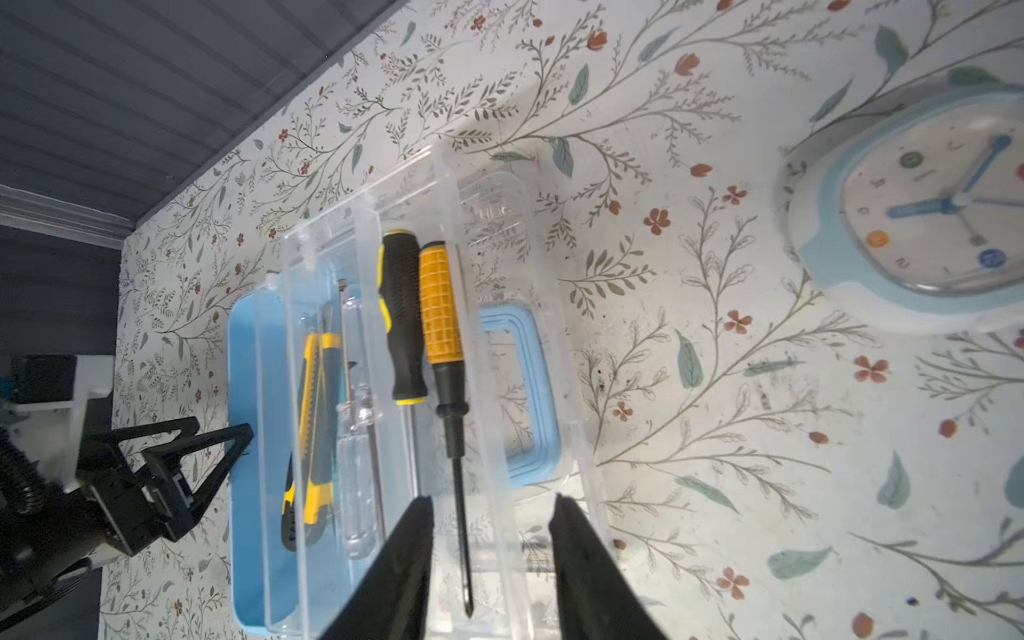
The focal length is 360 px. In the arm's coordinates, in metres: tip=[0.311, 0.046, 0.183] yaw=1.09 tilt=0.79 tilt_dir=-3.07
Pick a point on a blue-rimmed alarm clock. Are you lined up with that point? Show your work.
Blue-rimmed alarm clock: pixel (913, 222)
Where the gripper would land, going straight down: (609, 435)
Gap right in the image ≈ 0.150 m
Gap up in the image ≈ 0.102 m
Image right, in the arm's axes = (cos(yaw), sin(yaw)) = (cos(1.09), sin(1.09)) = (0.462, 0.887)
Image up, in the arm's axes = (-sin(yaw), cos(yaw)) = (-0.887, 0.462)
Move = gap right × image right + gap up × image up = 0.150 × (0.462, 0.887) + 0.102 × (-0.887, 0.462) = (-0.021, 0.180) m
Target = tip + move = (0.311, 0.046) + (-0.021, 0.180) = (0.290, 0.226) m
Length of the move = √((-0.021)² + 0.180²) = 0.181 m
Lined up (within 0.02 m)? 0.181 ≥ 0.02, so no
